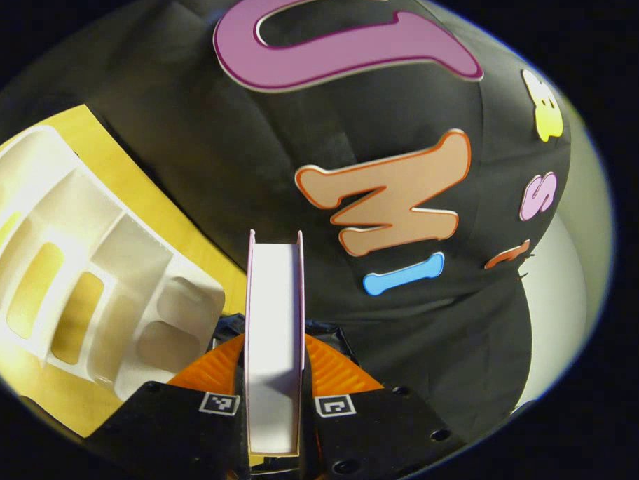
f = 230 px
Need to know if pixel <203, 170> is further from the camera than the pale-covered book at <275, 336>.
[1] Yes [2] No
[1] Yes
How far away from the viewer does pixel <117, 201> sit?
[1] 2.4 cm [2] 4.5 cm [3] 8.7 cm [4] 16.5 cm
[4] 16.5 cm
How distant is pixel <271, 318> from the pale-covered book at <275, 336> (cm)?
1.2 cm
